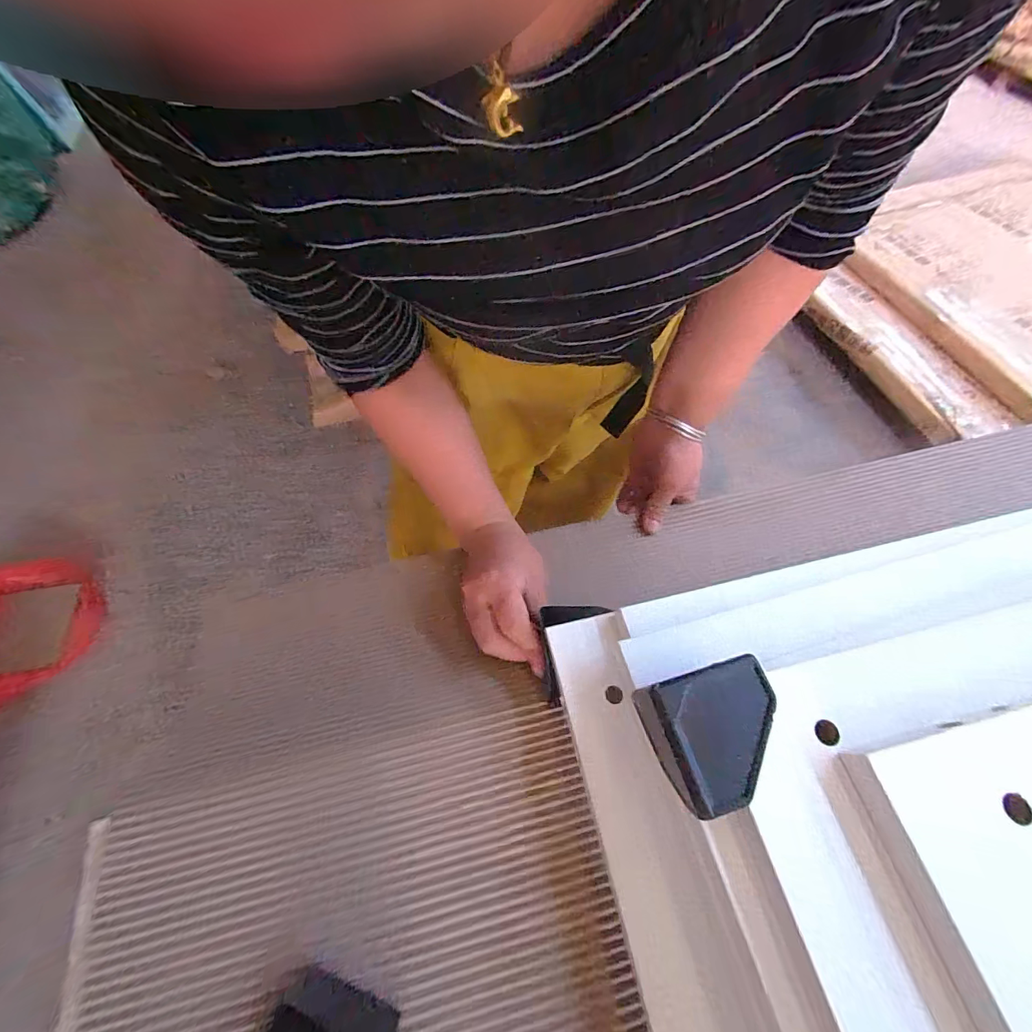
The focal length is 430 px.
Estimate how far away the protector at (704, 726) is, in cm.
22.7
